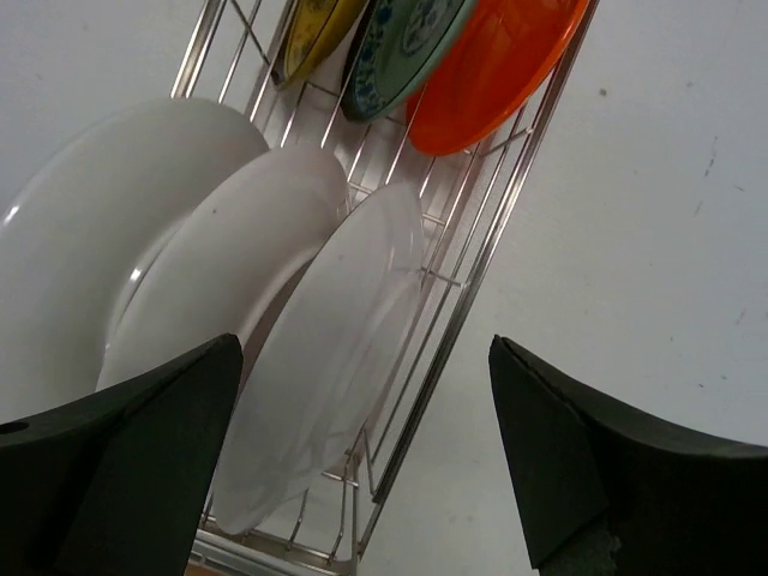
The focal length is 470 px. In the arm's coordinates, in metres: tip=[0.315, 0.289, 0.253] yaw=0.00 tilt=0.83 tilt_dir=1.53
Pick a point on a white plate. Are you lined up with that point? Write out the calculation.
White plate: at (313, 353)
Spot straight below the gripper: (364, 326)
Offset right in the picture ≈ -0.020 m
Offset up in the picture ≈ -0.008 m
Picture right, in the arm's axes = (cos(yaw), sin(yaw)) = (cos(0.00), sin(0.00)) = (1.000, 0.000)
Picture up, in the arm's axes = (-sin(yaw), cos(yaw)) = (0.000, 1.000)
Move = offset right · picture right + offset up · picture up = -0.020 · (1.000, 0.000) + (-0.008) · (0.000, 1.000) = (-0.020, -0.008) m
Target = tip + move = (0.315, 0.289) + (-0.020, -0.008) = (0.295, 0.281) m
Distance to move = √((-0.020)² + (-0.008)²) = 0.022 m
Lined up (within 0.02 m)? 0.022 ≥ 0.02, so no
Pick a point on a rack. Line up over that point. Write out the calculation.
Rack: at (318, 533)
Spot straight below the gripper: (364, 326)
Offset right in the picture ≈ -0.038 m
Offset up in the picture ≈ -0.207 m
Picture right, in the arm's axes = (cos(yaw), sin(yaw)) = (cos(0.00), sin(0.00)) = (1.000, 0.000)
Picture up, in the arm's axes = (-sin(yaw), cos(yaw)) = (0.000, 1.000)
Move = offset right · picture right + offset up · picture up = -0.038 · (1.000, 0.000) + (-0.207) · (0.000, 1.000) = (-0.038, -0.207) m
Target = tip + move = (0.315, 0.289) + (-0.038, -0.207) = (0.277, 0.082) m
Distance to move = √((-0.038)² + (-0.207)²) = 0.210 m
Lined up before moving (within 0.02 m)? 0.210 ≥ 0.02, so no
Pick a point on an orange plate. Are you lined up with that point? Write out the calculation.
Orange plate: at (499, 75)
Spot straight below the gripper: (364, 326)
Offset right in the picture ≈ 0.070 m
Offset up in the picture ≈ 0.125 m
Picture right, in the arm's axes = (cos(yaw), sin(yaw)) = (cos(0.00), sin(0.00)) = (1.000, 0.000)
Picture up, in the arm's axes = (-sin(yaw), cos(yaw)) = (0.000, 1.000)
Move = offset right · picture right + offset up · picture up = 0.070 · (1.000, 0.000) + 0.125 · (0.000, 1.000) = (0.070, 0.125) m
Target = tip + move = (0.315, 0.289) + (0.070, 0.125) = (0.385, 0.414) m
Distance to move = √(0.070² + 0.125²) = 0.143 m
Lined up (within 0.02 m)? 0.143 ≥ 0.02, so no
